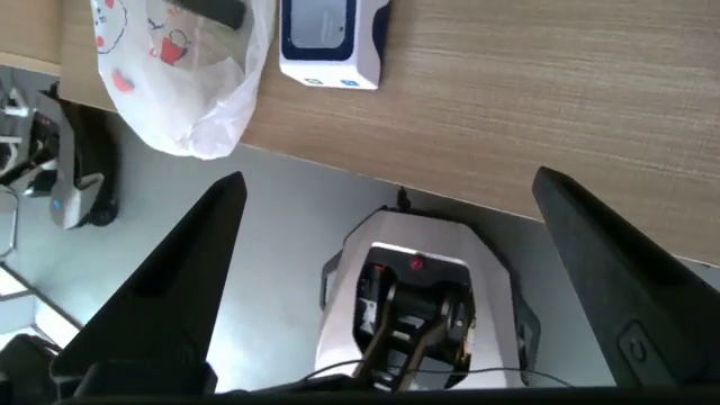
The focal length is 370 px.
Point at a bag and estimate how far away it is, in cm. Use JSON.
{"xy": [181, 65], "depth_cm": 49.6}
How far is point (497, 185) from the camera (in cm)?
31.3
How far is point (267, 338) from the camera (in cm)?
146.1
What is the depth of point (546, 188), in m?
0.117
